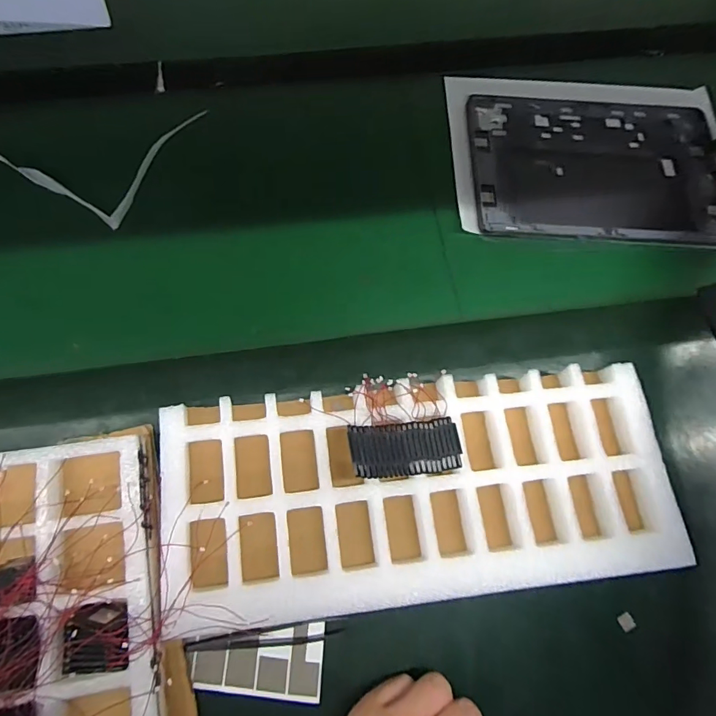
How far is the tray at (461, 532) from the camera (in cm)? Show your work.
Endpoints: (160, 526), (661, 452)
Real size ≈ 37.2 cm
Size in pixels = √((661 − 160)² + (526 − 452)²) = 506 px
Focal length ≈ 430 px
Depth = focal length × real size ÷ size in pixels = 430 × 37.2 ÷ 506 = 31.6 cm
